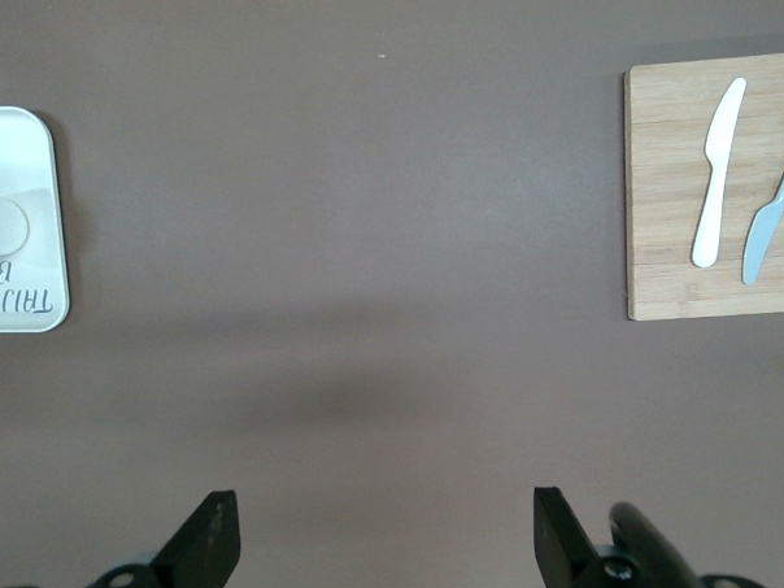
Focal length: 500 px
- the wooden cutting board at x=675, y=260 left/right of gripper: right
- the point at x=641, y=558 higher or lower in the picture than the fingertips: lower
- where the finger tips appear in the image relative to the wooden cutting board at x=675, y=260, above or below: below
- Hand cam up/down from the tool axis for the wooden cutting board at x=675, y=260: up
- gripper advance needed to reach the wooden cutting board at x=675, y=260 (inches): 12.8
